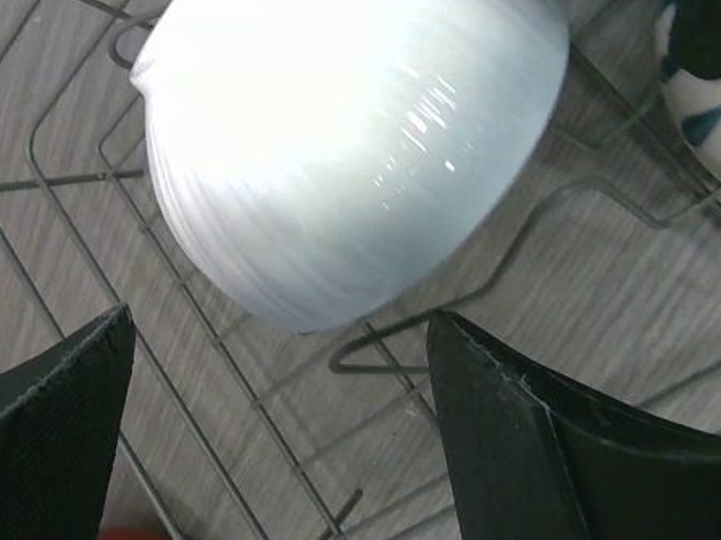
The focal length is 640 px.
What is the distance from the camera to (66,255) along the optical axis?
0.320 m

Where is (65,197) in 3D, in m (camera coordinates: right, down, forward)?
(-0.153, -0.038, 0.314)

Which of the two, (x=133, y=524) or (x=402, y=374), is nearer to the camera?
(x=402, y=374)

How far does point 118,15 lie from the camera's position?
0.277m

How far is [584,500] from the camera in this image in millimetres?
78

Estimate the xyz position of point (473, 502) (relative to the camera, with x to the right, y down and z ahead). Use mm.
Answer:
(20, 42, 119)

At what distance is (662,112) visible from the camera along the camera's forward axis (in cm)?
20.1

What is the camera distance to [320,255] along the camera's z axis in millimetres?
129

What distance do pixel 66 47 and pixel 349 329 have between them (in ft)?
0.656

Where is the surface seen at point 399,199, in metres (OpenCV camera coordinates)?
(0.007, -0.014, 0.125)

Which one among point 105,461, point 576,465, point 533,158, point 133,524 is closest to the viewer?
point 576,465

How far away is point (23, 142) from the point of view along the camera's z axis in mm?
321

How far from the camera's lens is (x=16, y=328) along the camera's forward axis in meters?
0.346

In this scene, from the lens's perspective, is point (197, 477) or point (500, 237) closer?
point (500, 237)

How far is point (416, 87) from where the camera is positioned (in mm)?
121

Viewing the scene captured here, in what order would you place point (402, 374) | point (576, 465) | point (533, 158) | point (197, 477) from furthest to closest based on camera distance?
point (197, 477) > point (402, 374) > point (533, 158) > point (576, 465)

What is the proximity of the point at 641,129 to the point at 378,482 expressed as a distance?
0.164 metres

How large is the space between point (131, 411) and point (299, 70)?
24.7cm

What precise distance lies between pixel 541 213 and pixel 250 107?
12.6 centimetres

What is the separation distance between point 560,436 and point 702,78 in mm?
95

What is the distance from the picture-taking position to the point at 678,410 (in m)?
0.213

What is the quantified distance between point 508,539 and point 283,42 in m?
0.098

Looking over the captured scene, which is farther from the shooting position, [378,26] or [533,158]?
[533,158]
